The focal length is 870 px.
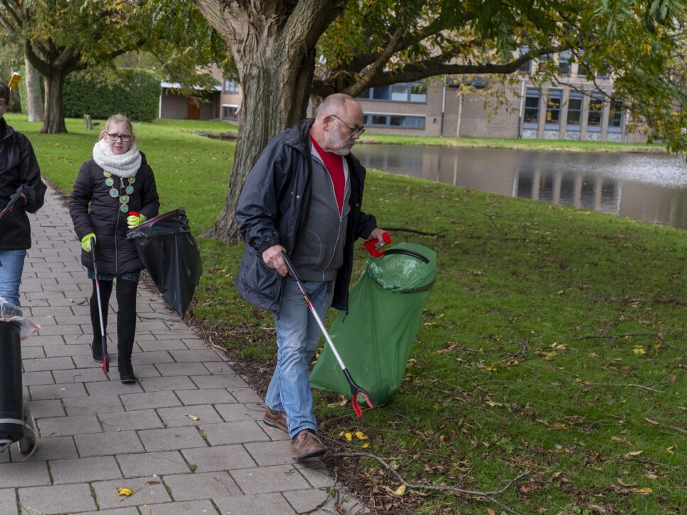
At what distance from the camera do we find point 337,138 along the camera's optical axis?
4.26 meters

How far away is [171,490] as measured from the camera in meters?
3.94

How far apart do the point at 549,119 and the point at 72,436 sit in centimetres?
6553

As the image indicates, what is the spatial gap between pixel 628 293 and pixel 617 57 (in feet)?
12.2

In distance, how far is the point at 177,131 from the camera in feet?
148

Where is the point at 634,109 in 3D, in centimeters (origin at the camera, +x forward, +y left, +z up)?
(1214, -402, 205)

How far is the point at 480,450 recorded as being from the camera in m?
4.61

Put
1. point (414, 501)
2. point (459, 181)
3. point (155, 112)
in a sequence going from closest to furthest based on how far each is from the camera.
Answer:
point (414, 501) → point (459, 181) → point (155, 112)

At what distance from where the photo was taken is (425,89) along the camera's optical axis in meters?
61.1

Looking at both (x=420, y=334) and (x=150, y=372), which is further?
(x=420, y=334)

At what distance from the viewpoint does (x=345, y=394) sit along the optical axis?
5.11 metres

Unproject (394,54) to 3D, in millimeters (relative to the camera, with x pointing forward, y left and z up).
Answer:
(13937, -817, 3265)

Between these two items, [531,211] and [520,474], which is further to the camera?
[531,211]

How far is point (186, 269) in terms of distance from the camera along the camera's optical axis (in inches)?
205

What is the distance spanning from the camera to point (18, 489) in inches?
151

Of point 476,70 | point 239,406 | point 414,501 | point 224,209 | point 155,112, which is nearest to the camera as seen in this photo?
point 414,501

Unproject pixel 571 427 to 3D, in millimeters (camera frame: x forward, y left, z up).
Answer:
(5019, -1296, -971)

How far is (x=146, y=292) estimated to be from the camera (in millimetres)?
8099

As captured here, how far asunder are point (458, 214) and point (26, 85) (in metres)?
34.9

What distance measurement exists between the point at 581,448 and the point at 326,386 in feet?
4.73

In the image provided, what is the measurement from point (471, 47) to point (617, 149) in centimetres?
4553

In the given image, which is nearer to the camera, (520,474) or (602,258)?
(520,474)

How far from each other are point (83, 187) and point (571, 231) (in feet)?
34.4
